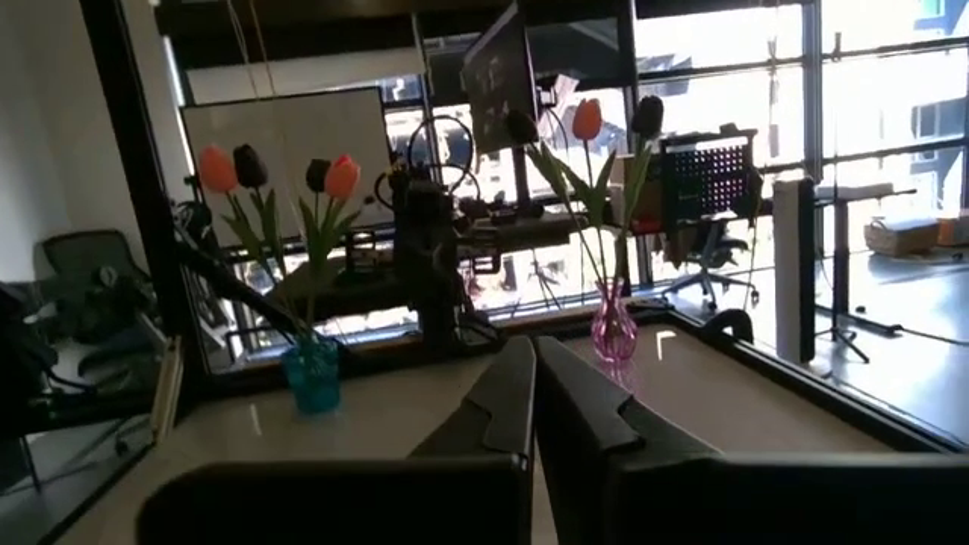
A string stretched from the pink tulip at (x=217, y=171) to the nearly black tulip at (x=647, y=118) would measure 48 cm.
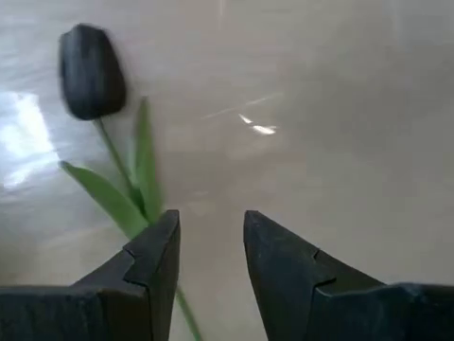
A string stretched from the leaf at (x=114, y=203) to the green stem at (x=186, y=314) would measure 9 cm.
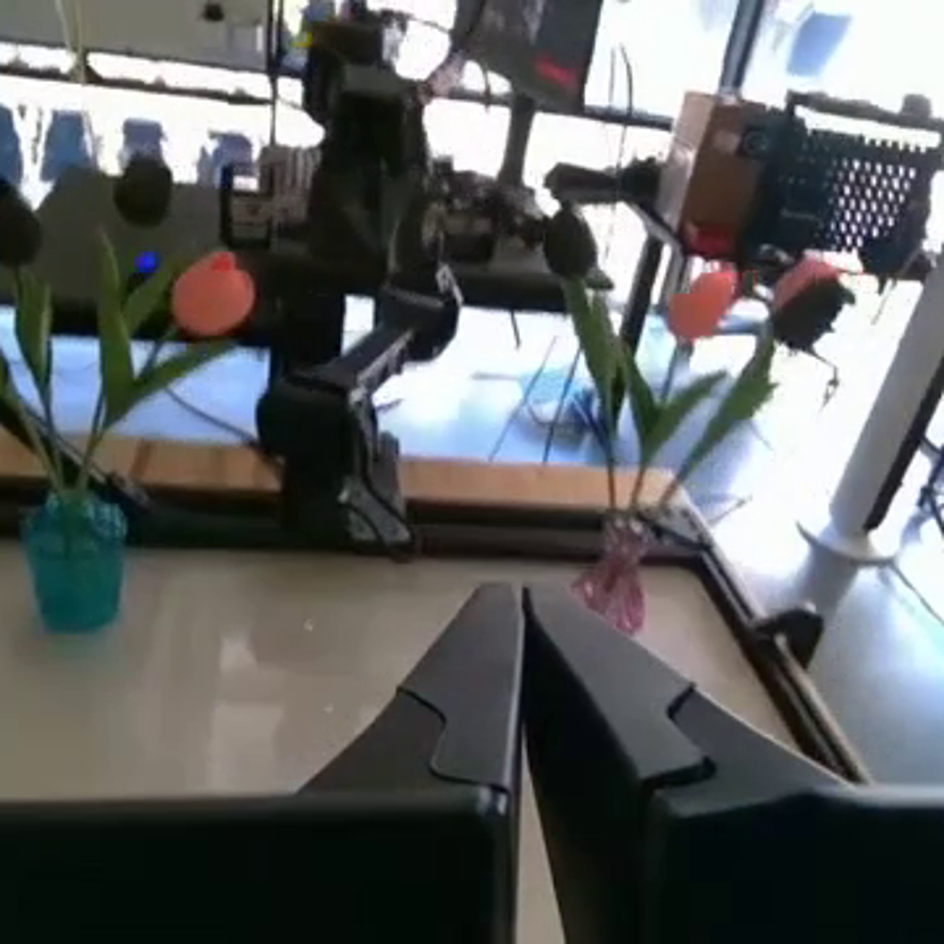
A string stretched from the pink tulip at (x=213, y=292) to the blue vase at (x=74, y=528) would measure 24 cm.
